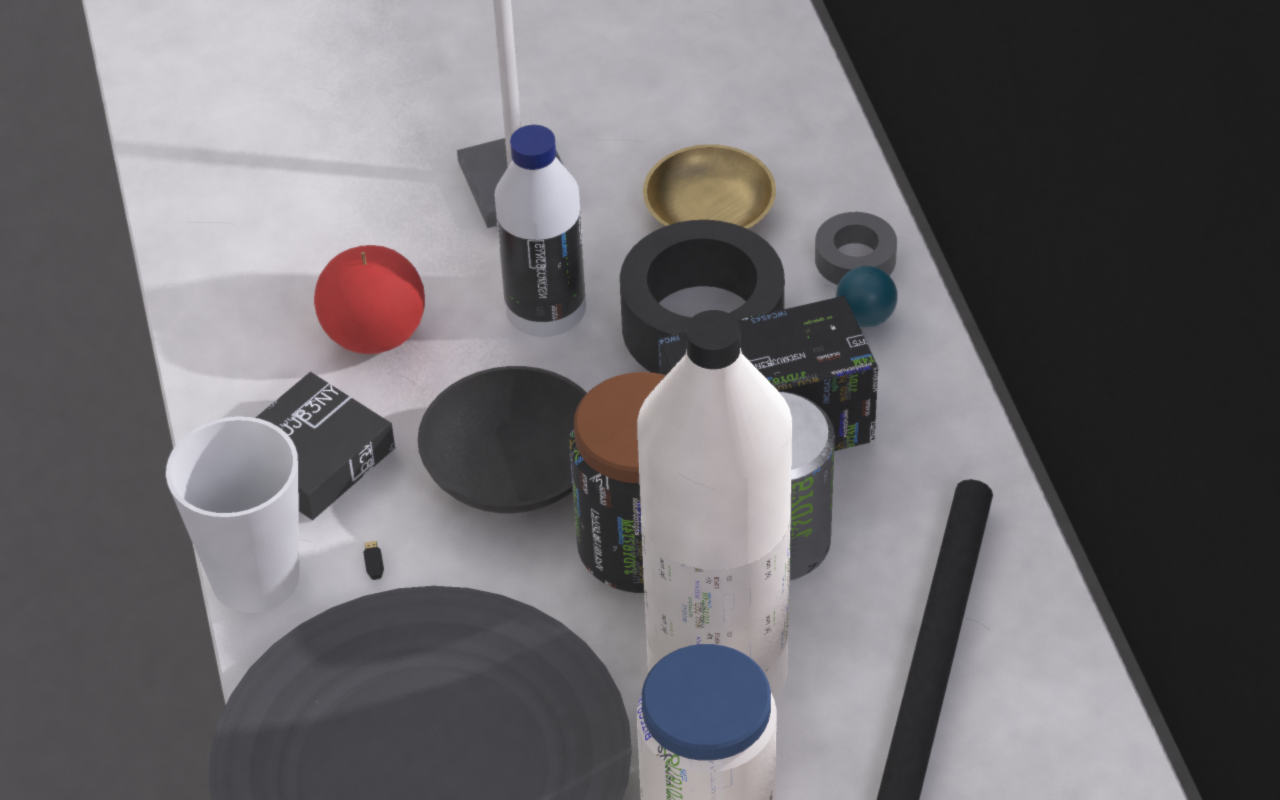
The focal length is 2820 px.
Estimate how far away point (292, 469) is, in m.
1.748
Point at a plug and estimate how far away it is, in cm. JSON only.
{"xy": [373, 560], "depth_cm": 183.2}
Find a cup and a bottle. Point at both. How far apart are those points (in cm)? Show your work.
Cup: at (238, 481), depth ≈ 181.1 cm
Bottle: at (540, 237), depth ≈ 189.7 cm
Difference across the image ≈ 25.0 cm
Depth difference = 189.7 - 181.1 = 8.6 cm
Straight-line distance = √(difference across the image² + depth difference²) = √(25.0² + 8.6²) = 26.4 cm
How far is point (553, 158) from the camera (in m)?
1.872
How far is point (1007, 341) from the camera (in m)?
2.816
